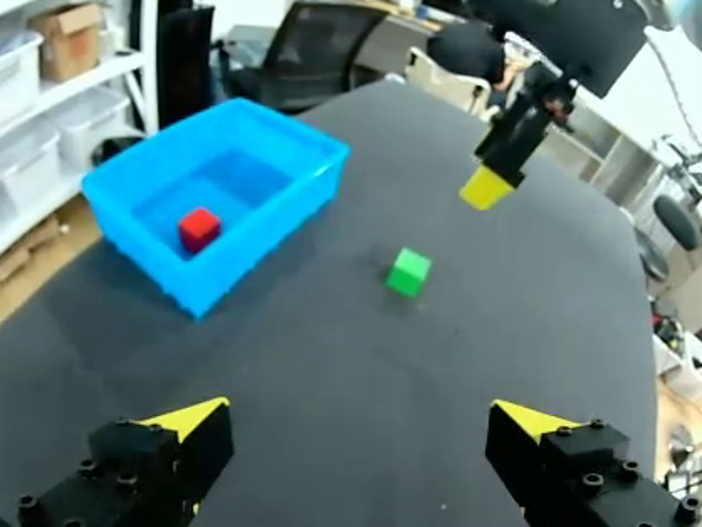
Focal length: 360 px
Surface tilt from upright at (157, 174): 5 degrees
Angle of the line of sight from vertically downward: 43 degrees
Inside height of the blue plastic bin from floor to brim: 7 cm
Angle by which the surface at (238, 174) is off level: 2 degrees
